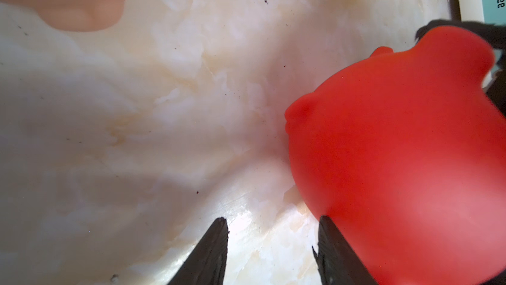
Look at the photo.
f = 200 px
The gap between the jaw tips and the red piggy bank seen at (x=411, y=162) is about 7 cm.
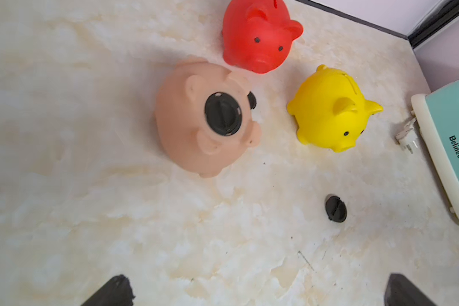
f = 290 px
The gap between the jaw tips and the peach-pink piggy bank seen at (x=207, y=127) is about 20 cm.
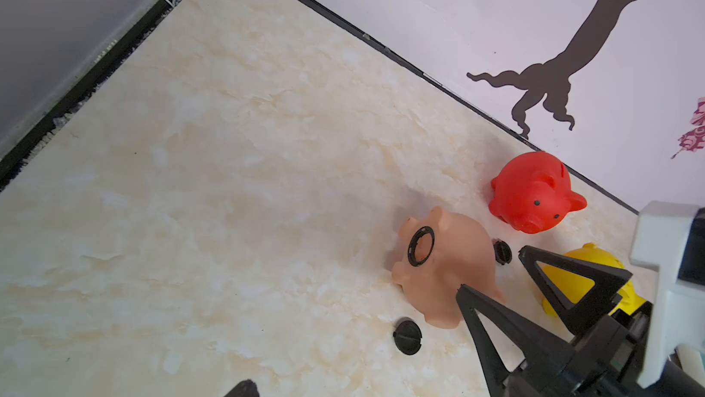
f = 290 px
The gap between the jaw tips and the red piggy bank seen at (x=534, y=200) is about 39 cm.
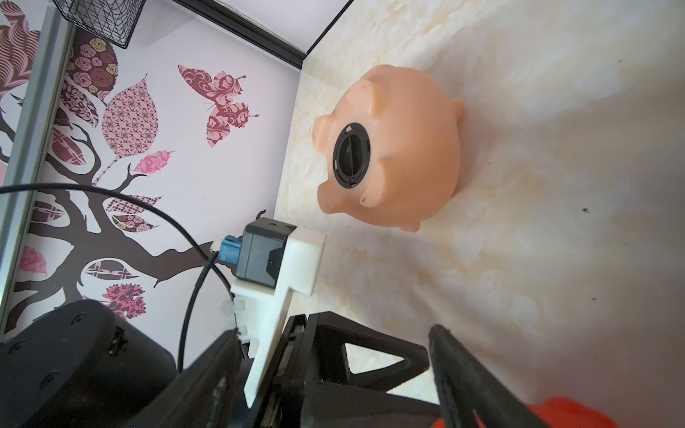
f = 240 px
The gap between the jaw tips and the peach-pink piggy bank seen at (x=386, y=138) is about 11 cm.
